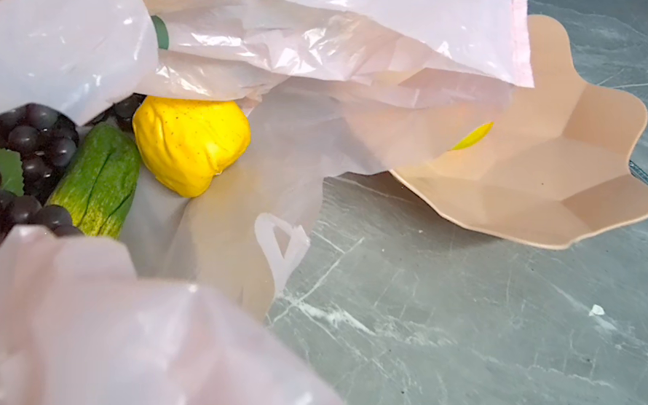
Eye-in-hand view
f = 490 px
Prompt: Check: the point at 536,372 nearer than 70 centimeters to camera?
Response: yes

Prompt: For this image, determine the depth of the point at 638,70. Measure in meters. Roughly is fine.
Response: 0.59 meters

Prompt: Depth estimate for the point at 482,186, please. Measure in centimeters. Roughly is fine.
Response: 42 centimeters

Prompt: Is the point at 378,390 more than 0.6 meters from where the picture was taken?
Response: no

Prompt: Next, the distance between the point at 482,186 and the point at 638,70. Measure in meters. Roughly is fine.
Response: 0.30 meters

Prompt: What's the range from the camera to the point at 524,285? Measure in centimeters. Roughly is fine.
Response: 40 centimeters

